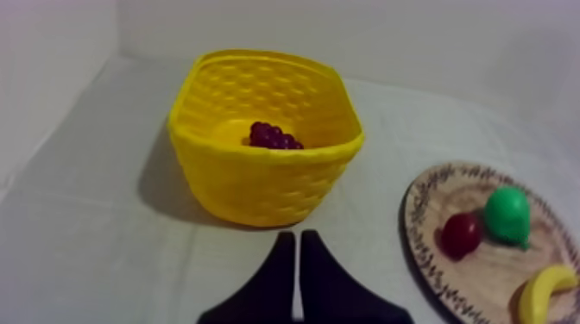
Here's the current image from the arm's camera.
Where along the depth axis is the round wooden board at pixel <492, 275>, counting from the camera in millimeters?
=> 338 millimeters.
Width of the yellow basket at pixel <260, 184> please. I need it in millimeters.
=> 173 millimeters.
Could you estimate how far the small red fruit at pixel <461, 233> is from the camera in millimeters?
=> 337 millimeters.
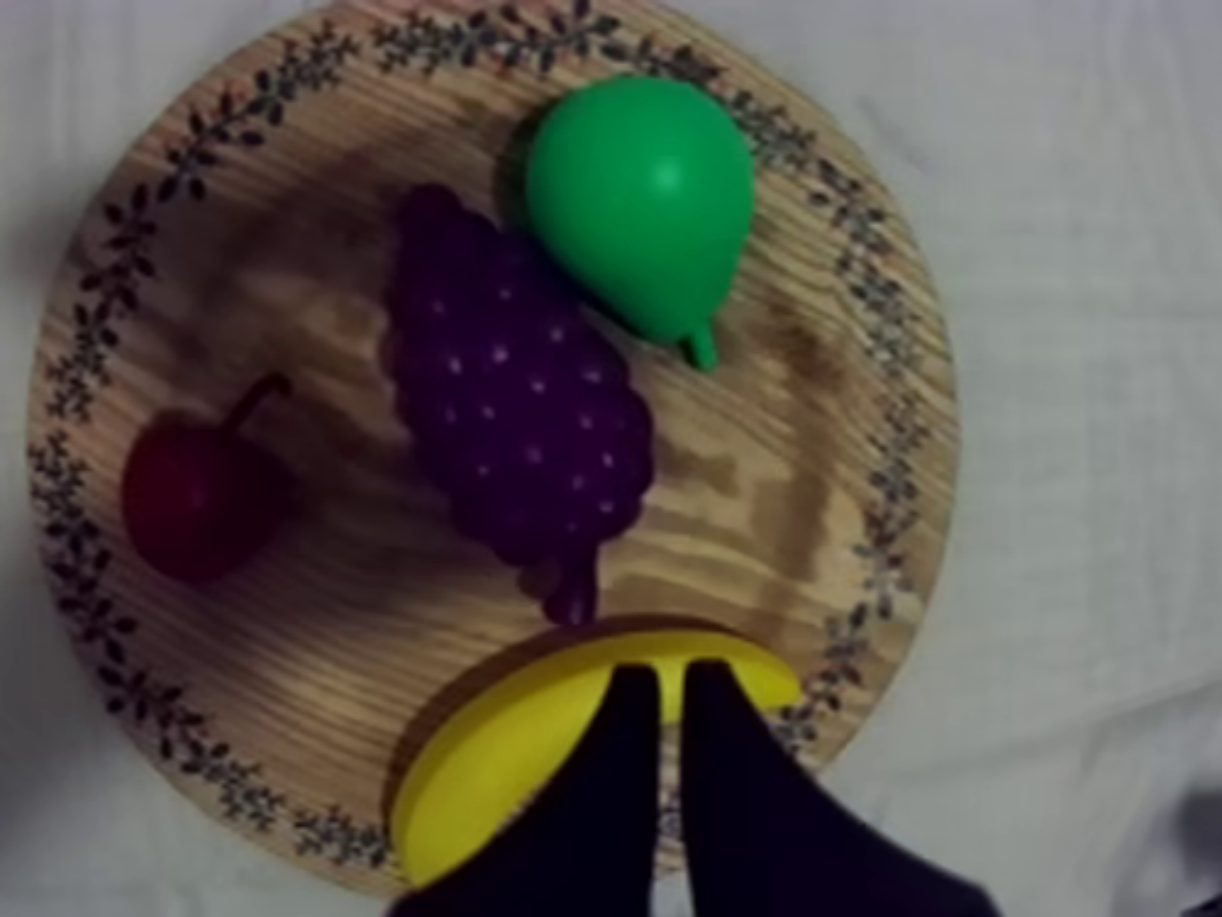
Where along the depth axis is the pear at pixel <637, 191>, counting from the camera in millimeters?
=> 246 millimeters.
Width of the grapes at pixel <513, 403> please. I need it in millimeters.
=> 65 millimeters.
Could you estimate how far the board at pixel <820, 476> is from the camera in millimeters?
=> 331 millimeters.
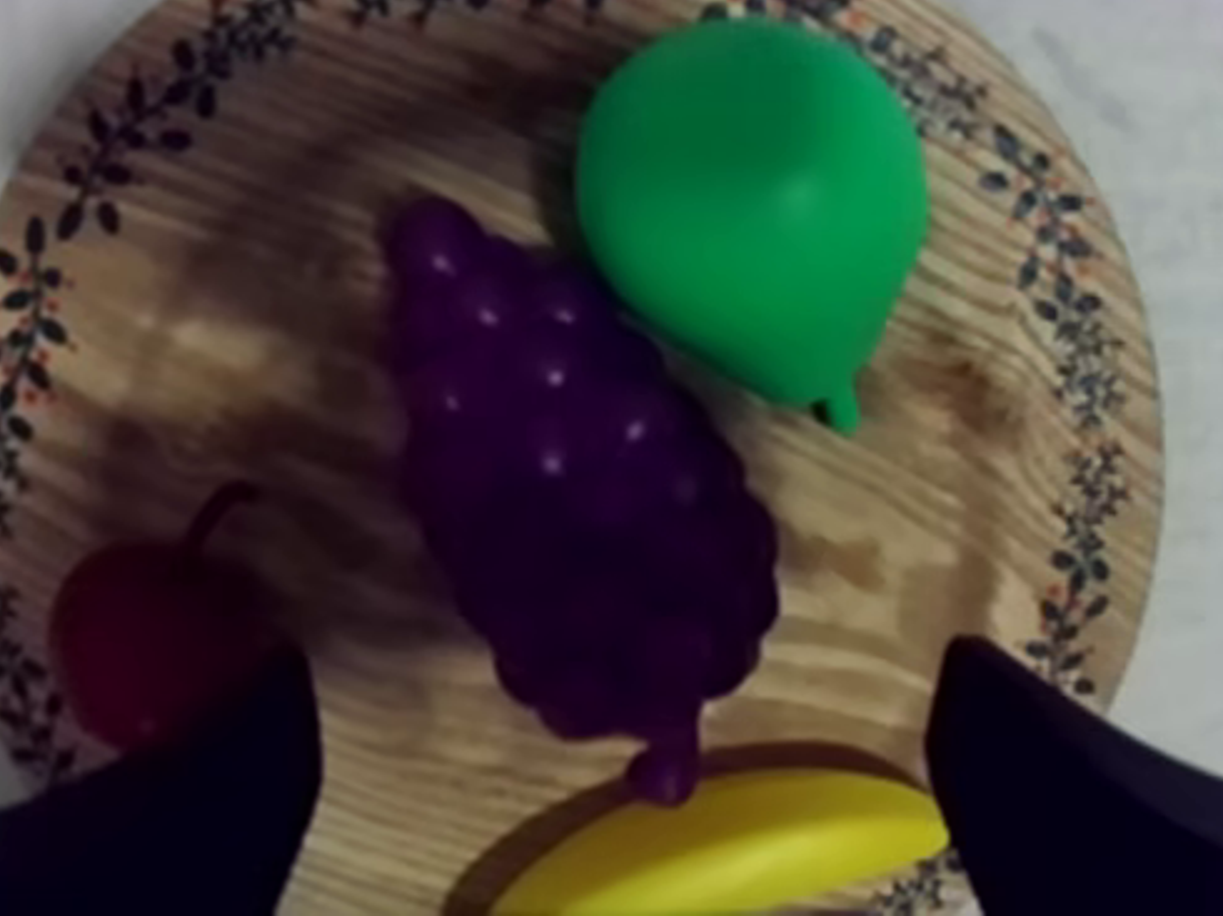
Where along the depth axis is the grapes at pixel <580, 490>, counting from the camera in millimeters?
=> 178 millimeters.
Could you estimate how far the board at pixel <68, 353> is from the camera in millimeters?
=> 206 millimeters.
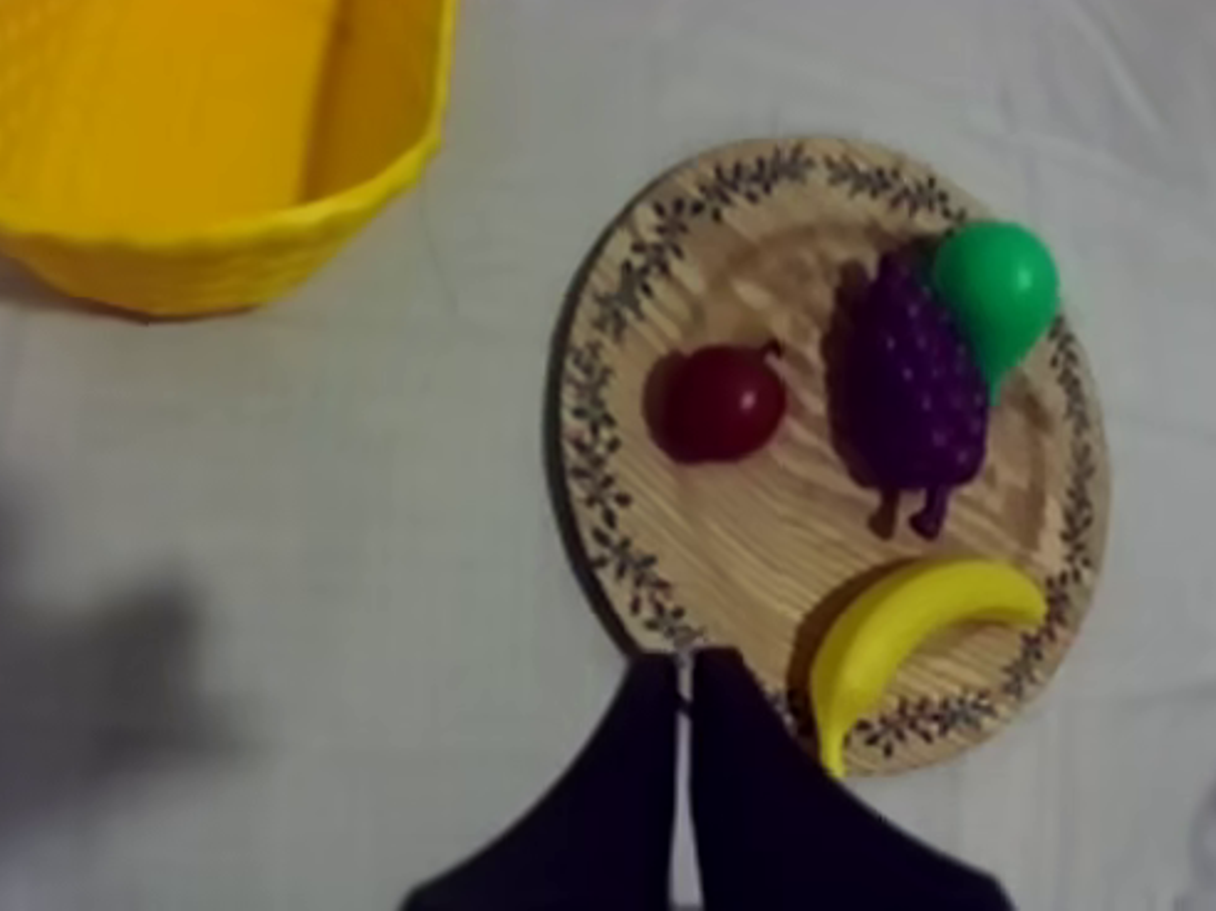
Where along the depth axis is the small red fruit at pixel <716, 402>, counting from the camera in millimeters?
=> 396 millimeters.
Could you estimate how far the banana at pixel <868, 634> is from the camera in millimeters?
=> 409 millimeters.
